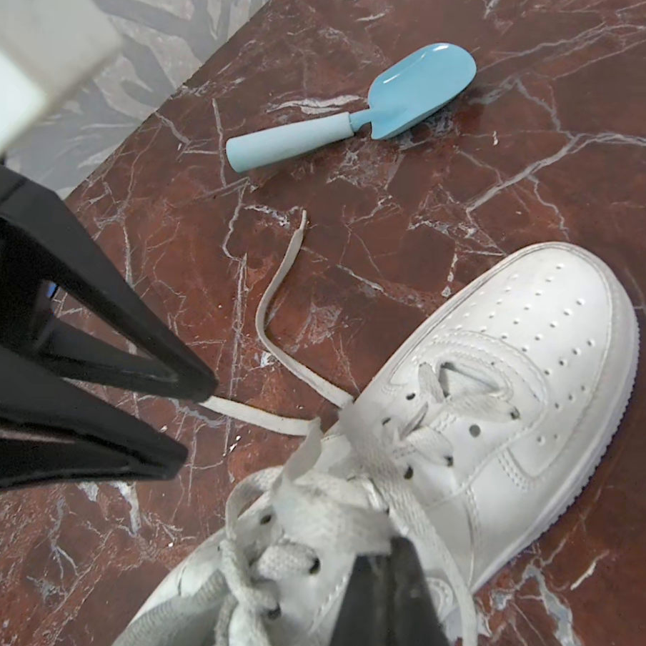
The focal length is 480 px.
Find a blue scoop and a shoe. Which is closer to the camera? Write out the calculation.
Blue scoop: pixel (432, 75), depth ≈ 36.0 cm
Shoe: pixel (461, 453), depth ≈ 16.0 cm
Depths: 16.0 < 36.0
Answer: shoe
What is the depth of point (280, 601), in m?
0.13
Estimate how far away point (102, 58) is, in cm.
9.8
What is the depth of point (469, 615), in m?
0.15
